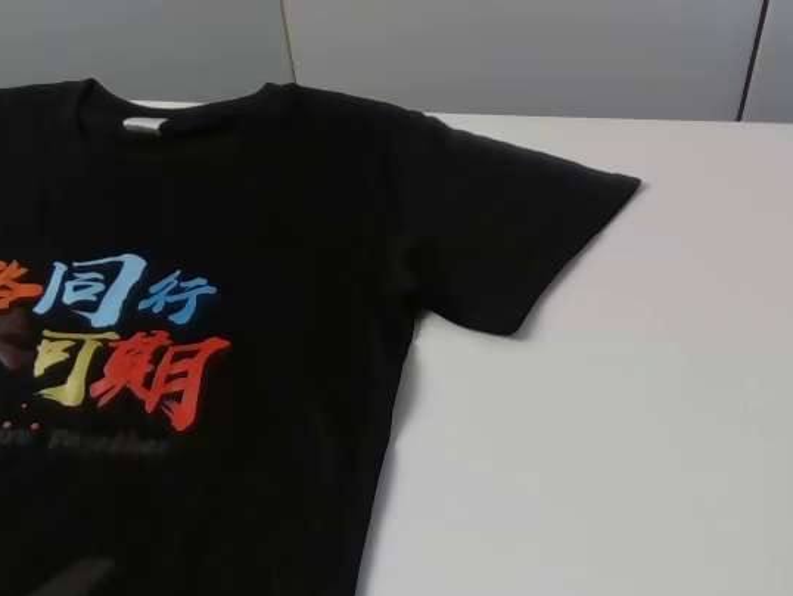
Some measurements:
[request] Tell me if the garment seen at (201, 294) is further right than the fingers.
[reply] Nope
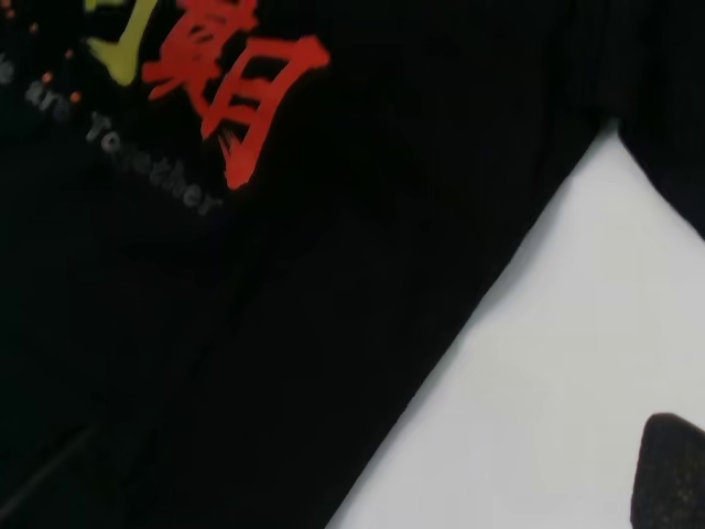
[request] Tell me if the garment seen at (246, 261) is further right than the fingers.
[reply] Nope
